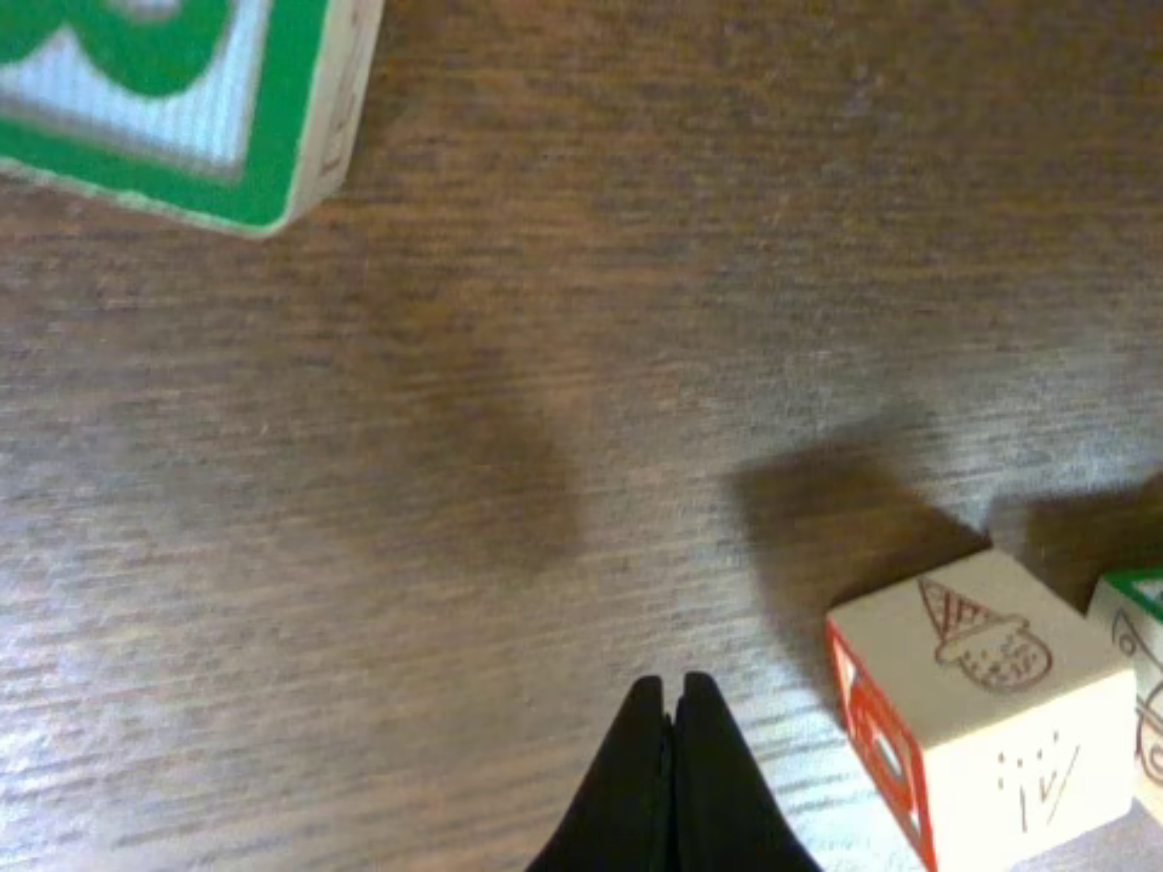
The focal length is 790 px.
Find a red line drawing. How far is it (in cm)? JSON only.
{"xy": [994, 650], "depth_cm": 10.6}
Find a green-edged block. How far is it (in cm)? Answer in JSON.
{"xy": [170, 105], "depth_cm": 5.2}
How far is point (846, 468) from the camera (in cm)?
11.3
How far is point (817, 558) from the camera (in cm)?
11.8
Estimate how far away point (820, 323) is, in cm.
10.4
